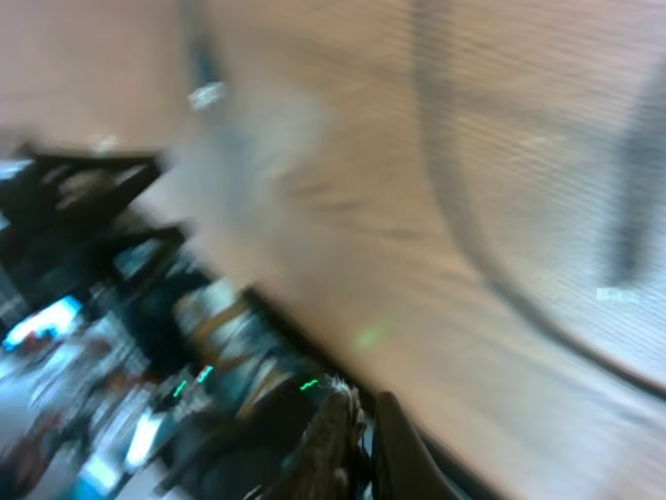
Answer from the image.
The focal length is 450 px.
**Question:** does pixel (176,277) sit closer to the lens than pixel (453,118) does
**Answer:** No.

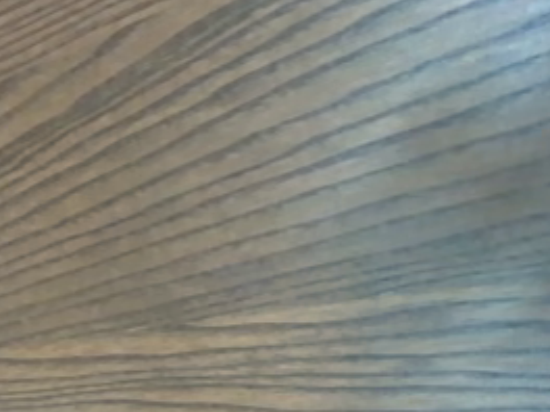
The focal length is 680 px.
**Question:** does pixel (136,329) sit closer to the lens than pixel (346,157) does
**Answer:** No.

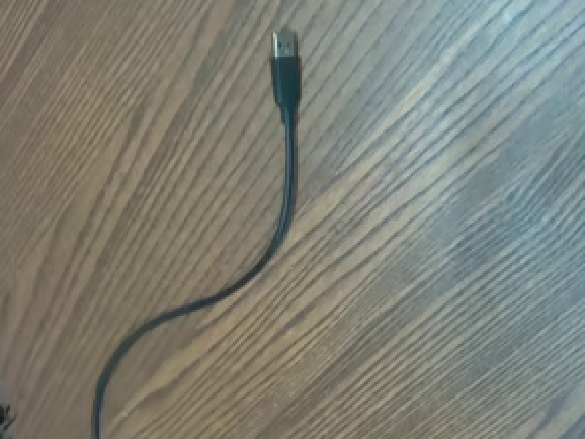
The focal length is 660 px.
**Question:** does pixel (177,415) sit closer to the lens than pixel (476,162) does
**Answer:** No.

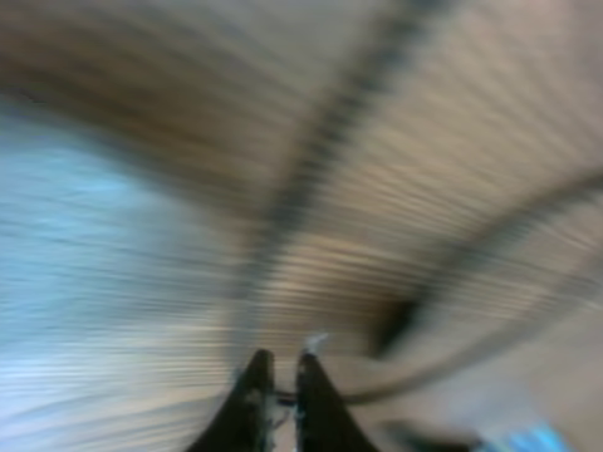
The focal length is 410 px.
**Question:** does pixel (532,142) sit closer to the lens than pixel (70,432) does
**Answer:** Yes.

